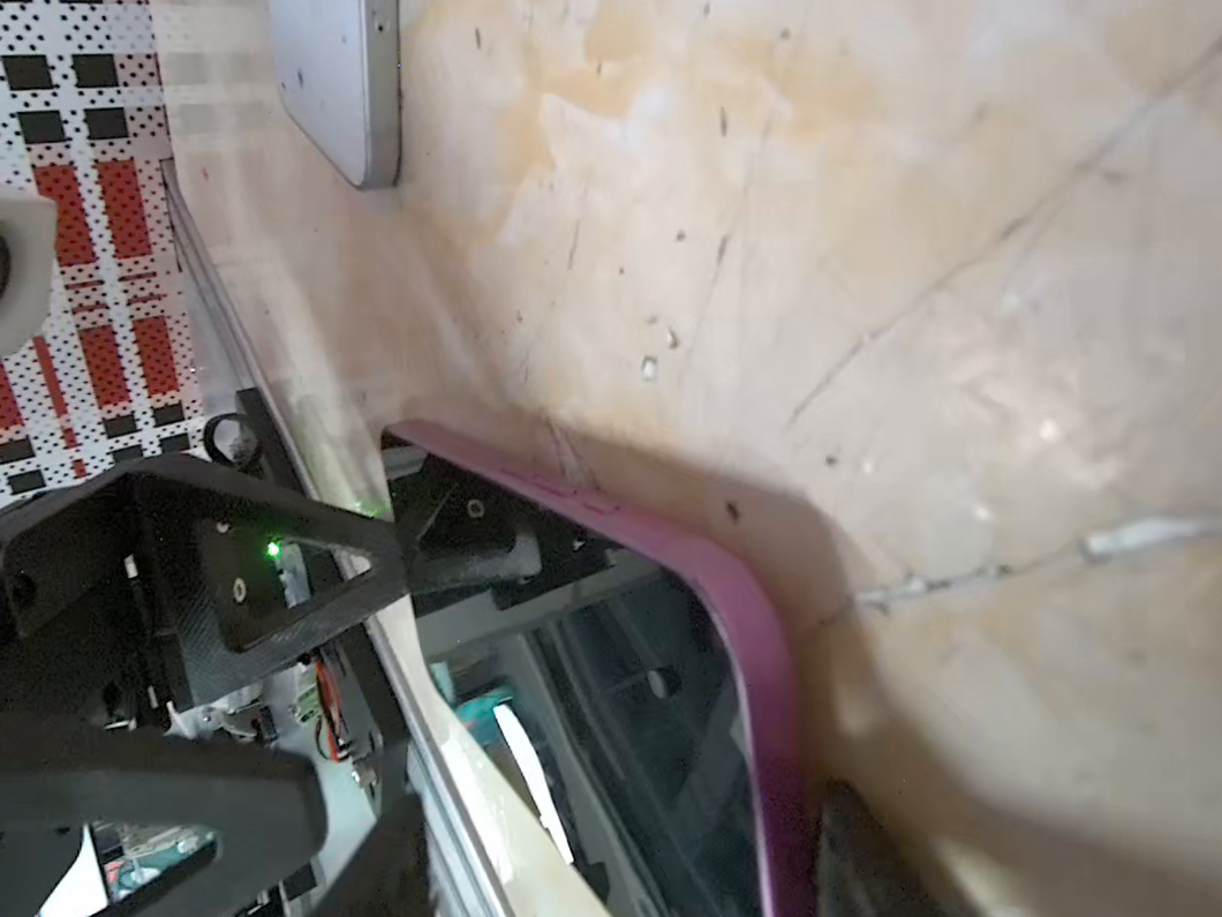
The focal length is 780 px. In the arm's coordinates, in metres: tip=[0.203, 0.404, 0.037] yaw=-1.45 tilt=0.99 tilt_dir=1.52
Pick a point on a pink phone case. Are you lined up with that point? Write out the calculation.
Pink phone case: pixel (714, 572)
Where the gripper would land if lowered straight down: (695, 787)
Error right in the picture ≈ -0.002 m
Error up in the picture ≈ 0.027 m
Picture right, in the arm's axes = (cos(yaw), sin(yaw)) = (cos(-1.45), sin(-1.45)) = (0.121, -0.993)
Picture up, in the arm's axes = (-sin(yaw), cos(yaw)) = (0.993, 0.121)
Move = error right × picture right + error up × picture up = -0.002 × (0.121, -0.993) + 0.027 × (0.993, 0.121) = (0.027, 0.005) m
Target = tip + move = (0.203, 0.404) + (0.027, 0.005) = (0.230, 0.409) m
Length of the move = √(0.027² + 0.005²) = 0.027 m
Lined up (within 0.02 m)? 0.027 ≥ 0.02, so no
